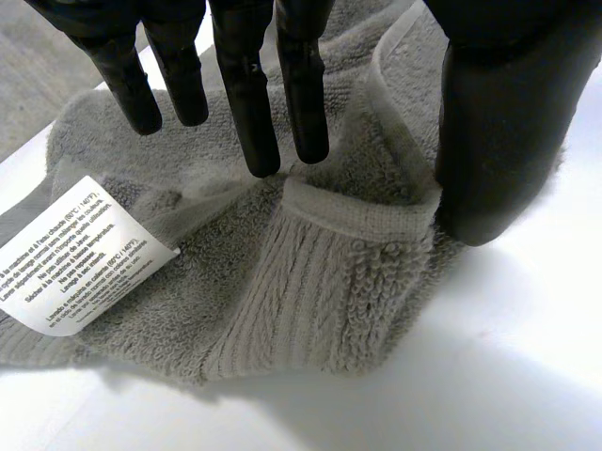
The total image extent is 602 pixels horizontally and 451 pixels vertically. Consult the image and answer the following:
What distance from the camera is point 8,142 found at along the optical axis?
1.787 feet

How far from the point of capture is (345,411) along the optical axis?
6.27 inches

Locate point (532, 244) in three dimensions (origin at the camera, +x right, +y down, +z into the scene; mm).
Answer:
(116, 8, 184)

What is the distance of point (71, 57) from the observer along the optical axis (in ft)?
1.901

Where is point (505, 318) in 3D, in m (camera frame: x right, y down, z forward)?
(0.092, 0.041, 0.166)

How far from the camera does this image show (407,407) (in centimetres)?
15.4

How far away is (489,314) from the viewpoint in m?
0.169

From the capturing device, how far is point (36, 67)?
1.804 ft

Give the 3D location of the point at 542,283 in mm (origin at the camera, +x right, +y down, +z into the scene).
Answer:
(113, 26, 172)

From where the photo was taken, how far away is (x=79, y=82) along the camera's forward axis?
59.4 centimetres

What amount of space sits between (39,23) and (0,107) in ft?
0.450

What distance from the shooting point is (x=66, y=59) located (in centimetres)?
57.4

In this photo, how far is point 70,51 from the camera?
576 millimetres
